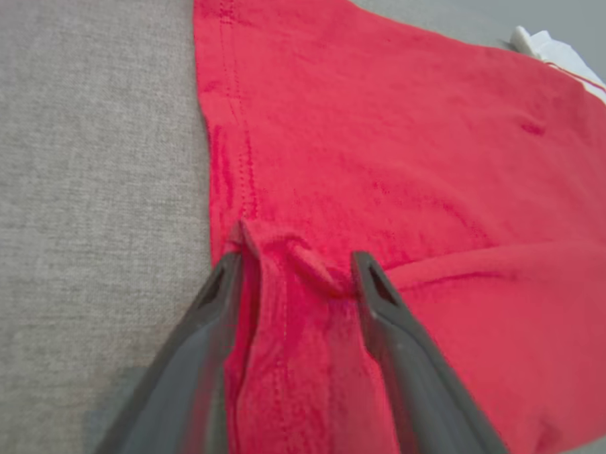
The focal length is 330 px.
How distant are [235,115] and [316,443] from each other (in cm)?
12.1

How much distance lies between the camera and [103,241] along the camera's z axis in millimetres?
100

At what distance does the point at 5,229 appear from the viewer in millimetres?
92

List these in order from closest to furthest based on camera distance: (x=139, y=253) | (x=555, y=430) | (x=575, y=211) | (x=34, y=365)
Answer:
1. (x=34, y=365)
2. (x=139, y=253)
3. (x=555, y=430)
4. (x=575, y=211)

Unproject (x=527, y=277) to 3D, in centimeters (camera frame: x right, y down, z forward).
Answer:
(10.5, 2.4, 15.0)

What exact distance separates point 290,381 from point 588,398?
139 mm

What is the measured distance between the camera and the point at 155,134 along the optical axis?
4.78 inches

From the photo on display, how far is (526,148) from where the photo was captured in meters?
0.20

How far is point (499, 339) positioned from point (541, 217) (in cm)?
8.1

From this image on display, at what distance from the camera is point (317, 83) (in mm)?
160

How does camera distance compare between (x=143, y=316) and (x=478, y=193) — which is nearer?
(x=143, y=316)

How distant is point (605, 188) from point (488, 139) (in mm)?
103

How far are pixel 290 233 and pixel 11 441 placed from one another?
94 millimetres

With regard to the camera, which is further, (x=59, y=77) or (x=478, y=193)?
(x=478, y=193)

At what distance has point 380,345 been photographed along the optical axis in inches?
3.16

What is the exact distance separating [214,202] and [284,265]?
1.31 inches

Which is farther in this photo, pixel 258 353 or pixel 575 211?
pixel 575 211

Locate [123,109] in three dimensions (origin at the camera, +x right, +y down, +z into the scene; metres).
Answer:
(-0.066, -0.043, 0.121)

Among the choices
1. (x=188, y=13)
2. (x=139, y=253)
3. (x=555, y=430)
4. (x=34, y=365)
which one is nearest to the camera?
(x=34, y=365)

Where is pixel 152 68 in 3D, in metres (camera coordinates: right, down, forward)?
(-0.061, -0.065, 0.133)

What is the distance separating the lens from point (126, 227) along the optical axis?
0.342ft

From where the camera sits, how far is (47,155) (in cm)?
10.4

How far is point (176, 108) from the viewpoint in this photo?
0.13m
